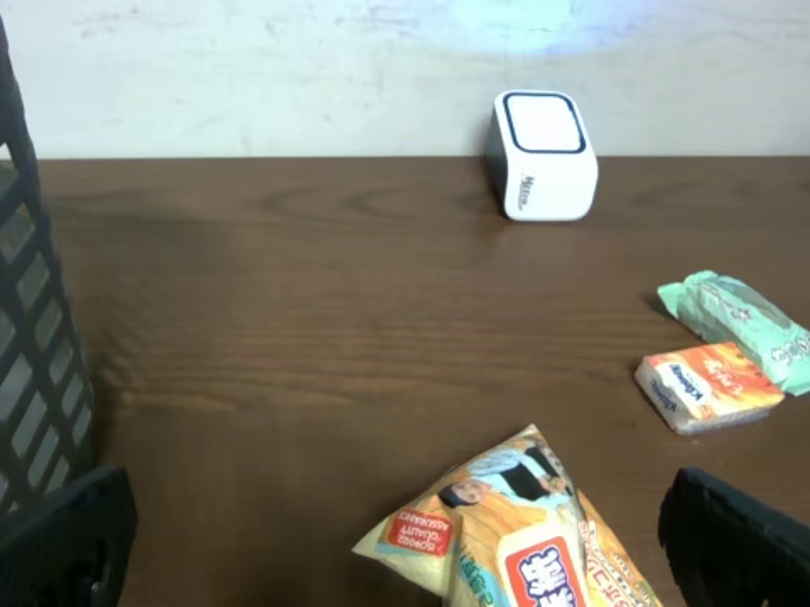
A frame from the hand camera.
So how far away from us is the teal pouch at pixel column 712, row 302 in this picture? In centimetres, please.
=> 41.1 centimetres
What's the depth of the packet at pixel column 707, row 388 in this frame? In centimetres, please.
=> 35.1 centimetres
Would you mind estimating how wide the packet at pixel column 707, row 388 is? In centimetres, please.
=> 7.7 centimetres
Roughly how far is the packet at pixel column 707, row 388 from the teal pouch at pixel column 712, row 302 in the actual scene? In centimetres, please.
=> 9.0 centimetres
